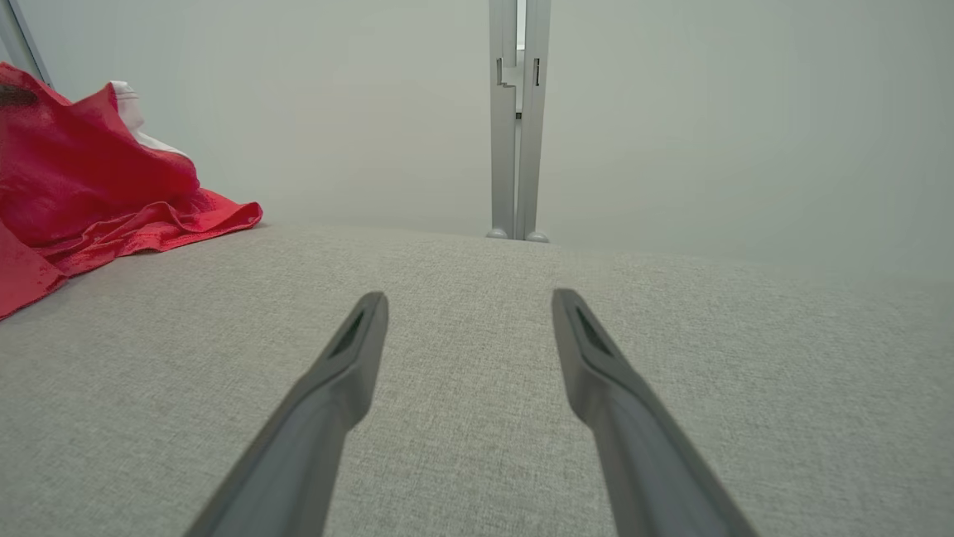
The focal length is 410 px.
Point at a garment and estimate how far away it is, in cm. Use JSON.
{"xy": [95, 195], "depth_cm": 37.9}
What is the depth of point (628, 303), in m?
0.279
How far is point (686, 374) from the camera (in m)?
0.220
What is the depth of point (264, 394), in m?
0.219
